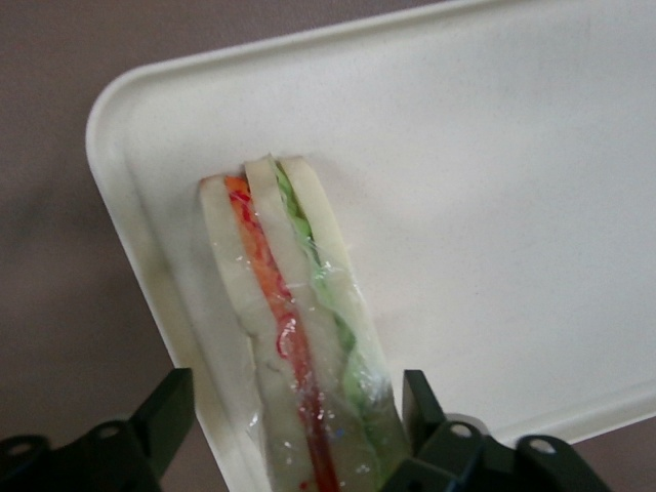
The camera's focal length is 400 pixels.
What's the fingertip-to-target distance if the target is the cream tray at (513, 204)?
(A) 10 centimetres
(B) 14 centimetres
(B) 14 centimetres
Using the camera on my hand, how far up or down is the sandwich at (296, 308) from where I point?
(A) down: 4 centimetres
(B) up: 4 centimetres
(B) up: 4 centimetres
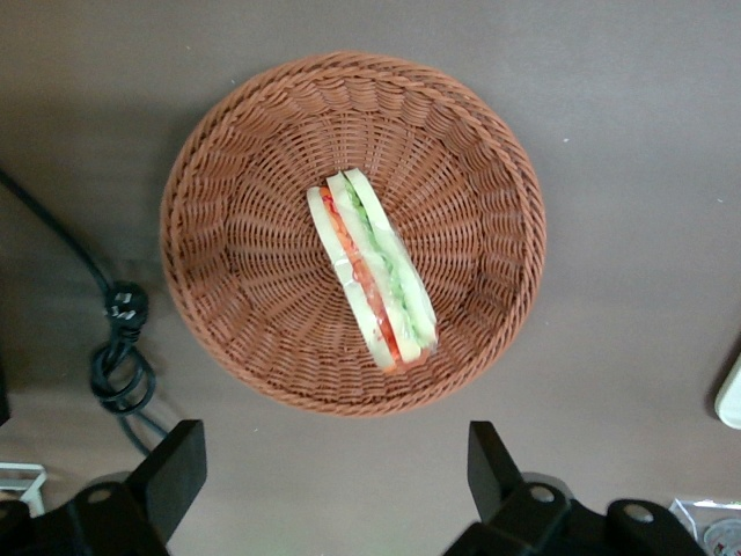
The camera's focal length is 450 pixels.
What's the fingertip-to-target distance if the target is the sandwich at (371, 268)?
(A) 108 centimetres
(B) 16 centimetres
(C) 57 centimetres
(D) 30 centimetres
(B) 16 centimetres
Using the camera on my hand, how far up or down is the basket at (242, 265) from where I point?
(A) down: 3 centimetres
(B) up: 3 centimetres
(B) up: 3 centimetres
